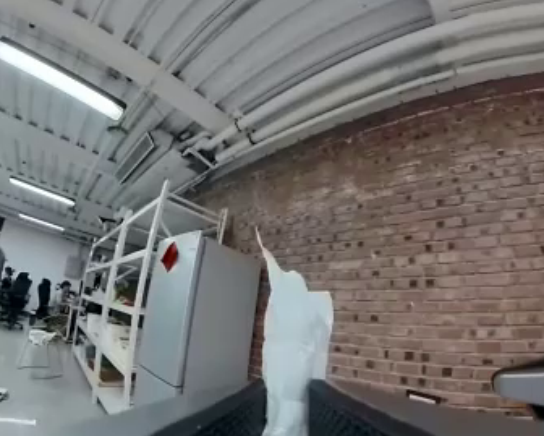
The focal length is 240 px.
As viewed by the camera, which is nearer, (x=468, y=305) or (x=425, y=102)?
(x=468, y=305)

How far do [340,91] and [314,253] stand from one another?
1.123 meters

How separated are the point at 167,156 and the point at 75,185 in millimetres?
2889

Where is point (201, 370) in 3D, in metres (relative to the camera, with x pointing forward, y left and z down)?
(1.153, 0.404, 0.821)

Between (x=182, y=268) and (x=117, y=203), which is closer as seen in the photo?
(x=182, y=268)

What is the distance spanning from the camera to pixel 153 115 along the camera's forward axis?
100.15 inches

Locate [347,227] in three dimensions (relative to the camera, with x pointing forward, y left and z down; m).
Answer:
(1.468, -0.463, 0.052)

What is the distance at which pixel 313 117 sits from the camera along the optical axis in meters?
1.817

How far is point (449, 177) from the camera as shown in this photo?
1.173 metres

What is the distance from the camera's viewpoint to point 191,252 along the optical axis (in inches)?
52.18

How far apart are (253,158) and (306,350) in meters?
2.509

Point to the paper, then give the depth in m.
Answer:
(295, 373), 0.089 m

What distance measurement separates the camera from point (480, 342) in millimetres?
763

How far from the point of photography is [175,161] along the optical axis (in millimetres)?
2669

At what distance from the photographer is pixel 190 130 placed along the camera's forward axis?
8.969 feet

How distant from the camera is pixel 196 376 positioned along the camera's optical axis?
1119 mm

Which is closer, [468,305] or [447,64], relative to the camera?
[468,305]

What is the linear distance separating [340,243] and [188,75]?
77.12 inches
